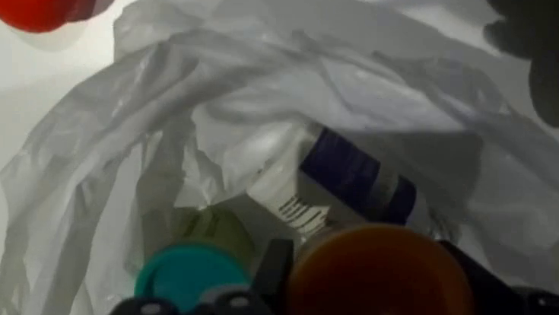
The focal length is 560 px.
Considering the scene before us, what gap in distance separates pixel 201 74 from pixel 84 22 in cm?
9.3

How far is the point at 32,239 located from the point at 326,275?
0.119 meters

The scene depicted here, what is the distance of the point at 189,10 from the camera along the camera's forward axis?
9.56 inches

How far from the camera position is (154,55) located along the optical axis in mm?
178

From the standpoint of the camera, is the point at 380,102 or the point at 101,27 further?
the point at 101,27

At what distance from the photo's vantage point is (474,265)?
0.155 m

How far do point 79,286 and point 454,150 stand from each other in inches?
6.05

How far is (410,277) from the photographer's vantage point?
142 millimetres

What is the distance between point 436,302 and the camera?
140 mm

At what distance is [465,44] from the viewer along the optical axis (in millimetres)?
240

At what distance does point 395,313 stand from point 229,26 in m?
0.100

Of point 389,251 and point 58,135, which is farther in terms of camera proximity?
point 58,135

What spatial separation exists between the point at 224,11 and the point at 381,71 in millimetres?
53

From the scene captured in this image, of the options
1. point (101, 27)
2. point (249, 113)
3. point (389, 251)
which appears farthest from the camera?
point (101, 27)

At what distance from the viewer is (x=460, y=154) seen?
0.188 metres

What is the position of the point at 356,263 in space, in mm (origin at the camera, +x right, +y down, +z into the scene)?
(20, 28, 144)

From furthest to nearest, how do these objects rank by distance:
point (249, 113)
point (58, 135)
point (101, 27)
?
point (101, 27) → point (249, 113) → point (58, 135)

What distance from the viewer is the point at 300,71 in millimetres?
180

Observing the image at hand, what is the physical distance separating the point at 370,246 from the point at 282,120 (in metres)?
0.084

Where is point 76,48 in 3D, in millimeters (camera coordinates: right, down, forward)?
(-91, -49, 251)

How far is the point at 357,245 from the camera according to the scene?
0.145 m

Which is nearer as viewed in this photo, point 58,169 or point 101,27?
point 58,169

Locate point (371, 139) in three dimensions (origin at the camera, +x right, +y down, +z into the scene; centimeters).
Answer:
(3.1, -0.6, 19.1)
